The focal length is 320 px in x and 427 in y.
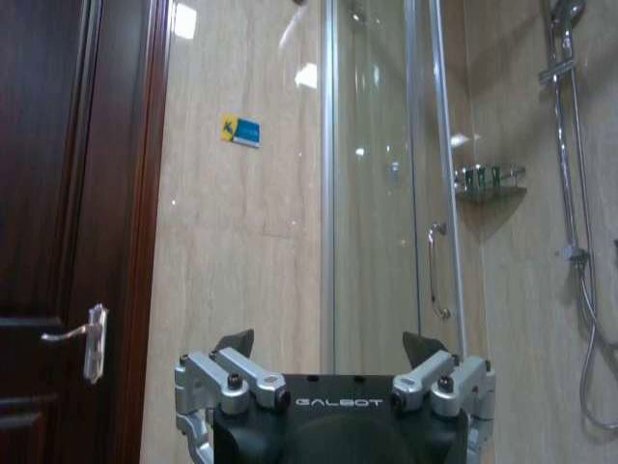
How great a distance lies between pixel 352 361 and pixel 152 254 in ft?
2.027

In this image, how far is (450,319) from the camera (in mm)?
666

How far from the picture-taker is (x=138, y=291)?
0.795 metres

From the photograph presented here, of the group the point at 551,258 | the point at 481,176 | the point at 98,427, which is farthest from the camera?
the point at 481,176

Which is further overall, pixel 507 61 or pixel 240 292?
pixel 507 61

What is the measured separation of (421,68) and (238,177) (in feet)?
1.853

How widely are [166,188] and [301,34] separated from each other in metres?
0.646

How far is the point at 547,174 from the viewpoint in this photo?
50.90 inches

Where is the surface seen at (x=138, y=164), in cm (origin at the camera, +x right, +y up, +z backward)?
(-47.7, 14.0, -83.9)

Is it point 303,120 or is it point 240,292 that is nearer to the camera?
point 240,292

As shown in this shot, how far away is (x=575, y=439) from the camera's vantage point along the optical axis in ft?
3.616

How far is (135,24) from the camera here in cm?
97.1

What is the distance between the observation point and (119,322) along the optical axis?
0.818 m

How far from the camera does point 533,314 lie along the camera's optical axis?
127.8 cm

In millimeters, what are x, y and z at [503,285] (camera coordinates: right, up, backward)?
(855, -176, -1405)

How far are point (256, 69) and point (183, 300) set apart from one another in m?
0.603

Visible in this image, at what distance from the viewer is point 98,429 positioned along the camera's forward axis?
2.644 ft

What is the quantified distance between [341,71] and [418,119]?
0.481 m

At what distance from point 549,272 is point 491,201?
361 millimetres

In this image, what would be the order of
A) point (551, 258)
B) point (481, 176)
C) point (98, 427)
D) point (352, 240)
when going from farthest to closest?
point (481, 176), point (551, 258), point (352, 240), point (98, 427)

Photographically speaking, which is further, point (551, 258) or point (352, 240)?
point (551, 258)

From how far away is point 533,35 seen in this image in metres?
1.380

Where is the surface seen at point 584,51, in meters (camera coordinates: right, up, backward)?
(1.049, 0.529, -1.208)
